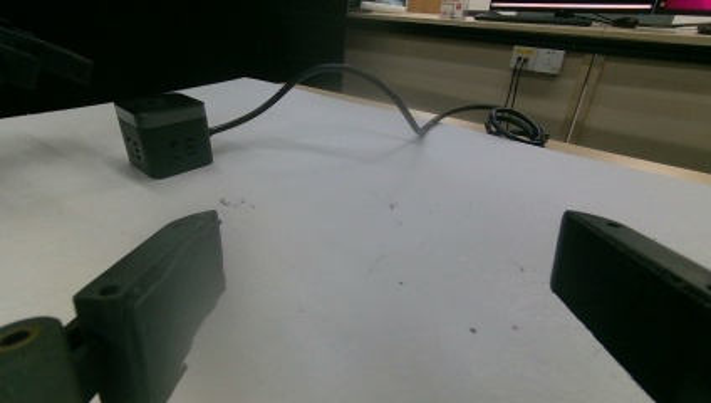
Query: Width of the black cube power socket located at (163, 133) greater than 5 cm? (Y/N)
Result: Y.
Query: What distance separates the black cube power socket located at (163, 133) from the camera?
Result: About 29.9 cm.
